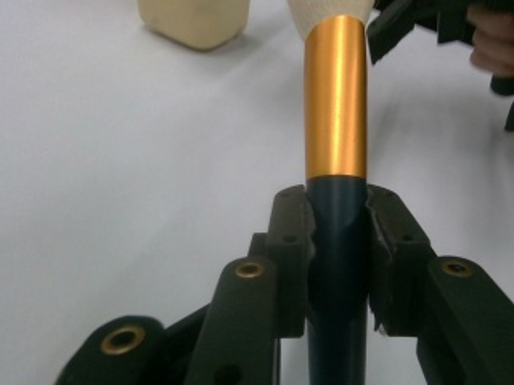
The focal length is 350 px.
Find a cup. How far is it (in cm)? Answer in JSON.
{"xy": [193, 18], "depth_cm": 29.0}
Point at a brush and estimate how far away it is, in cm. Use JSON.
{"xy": [334, 103], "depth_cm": 8.5}
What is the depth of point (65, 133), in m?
0.213
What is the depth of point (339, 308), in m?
0.081
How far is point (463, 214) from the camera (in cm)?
24.8
